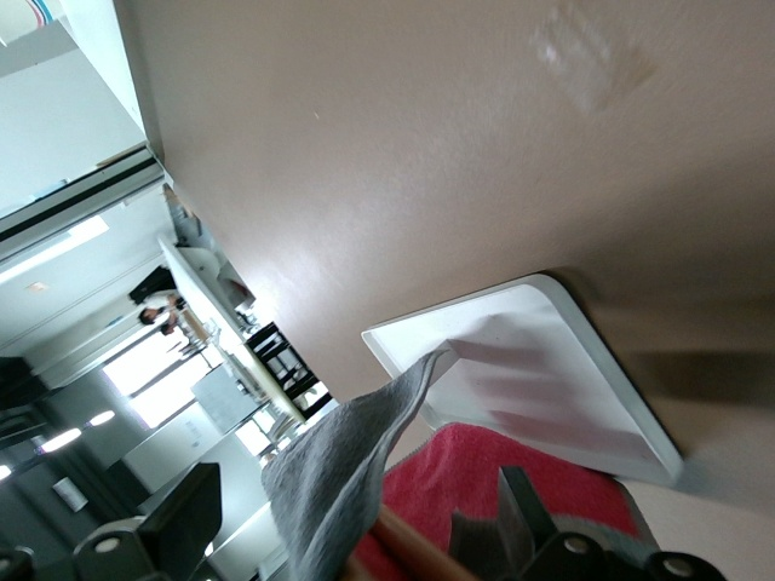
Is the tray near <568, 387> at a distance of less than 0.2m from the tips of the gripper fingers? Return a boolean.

True

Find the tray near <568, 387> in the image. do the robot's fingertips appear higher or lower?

Lower

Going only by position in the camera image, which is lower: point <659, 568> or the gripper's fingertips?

Point <659, 568>

